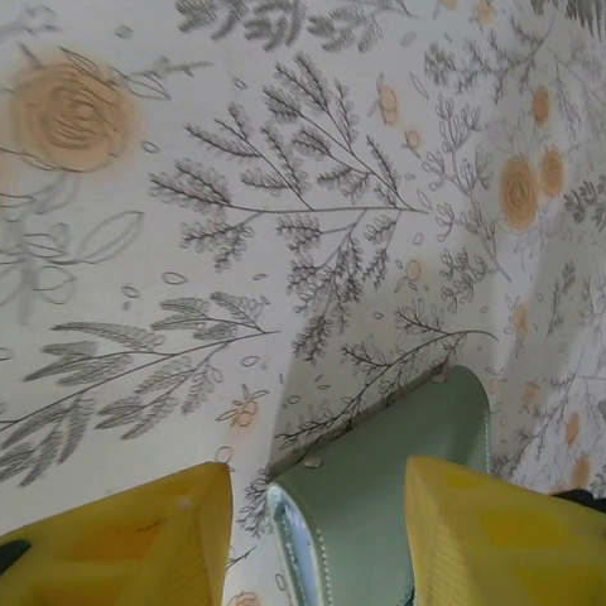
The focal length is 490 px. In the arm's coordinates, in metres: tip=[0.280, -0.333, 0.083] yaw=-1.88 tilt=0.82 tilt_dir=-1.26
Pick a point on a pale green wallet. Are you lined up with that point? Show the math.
Pale green wallet: pixel (335, 505)
Where the gripper would land if lowered vertically: (171, 421)
Gap right in the image ≈ 0.046 m
Gap up in the image ≈ -0.032 m
Image right, in the arm's axes = (cos(yaw), sin(yaw)) = (cos(-1.88), sin(-1.88)) = (-0.304, -0.953)
Image up, in the arm's axes = (-sin(yaw), cos(yaw)) = (0.953, -0.304)
Move = gap right × image right + gap up × image up = 0.046 × (-0.304, -0.953) + (-0.032) × (0.953, -0.304) = (-0.044, -0.034) m
Goal = tip + move = (0.280, -0.333) + (-0.044, -0.034) = (0.236, -0.367) m
Distance to move = √((-0.044)² + (-0.034)²) = 0.056 m
Lined up (within 0.02 m)? 0.056 ≥ 0.02, so no
